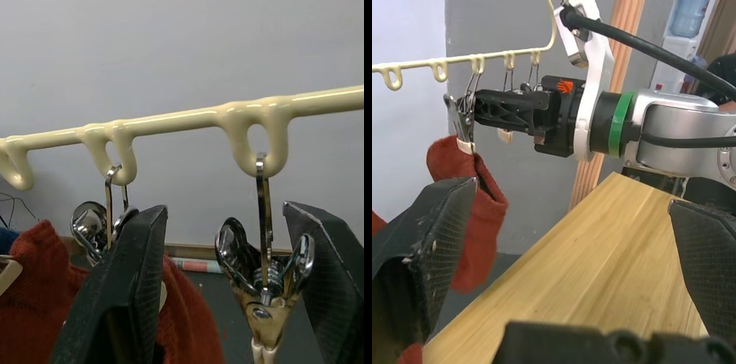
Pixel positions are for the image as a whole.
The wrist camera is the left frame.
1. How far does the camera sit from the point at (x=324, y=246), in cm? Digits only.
7.2
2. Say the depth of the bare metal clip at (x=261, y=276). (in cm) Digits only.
9.2
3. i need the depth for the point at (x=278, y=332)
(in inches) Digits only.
3.8
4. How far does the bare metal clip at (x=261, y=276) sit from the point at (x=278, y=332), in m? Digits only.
0.021
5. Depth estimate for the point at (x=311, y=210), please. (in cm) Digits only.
8.5
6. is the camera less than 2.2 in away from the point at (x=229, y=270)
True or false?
False.
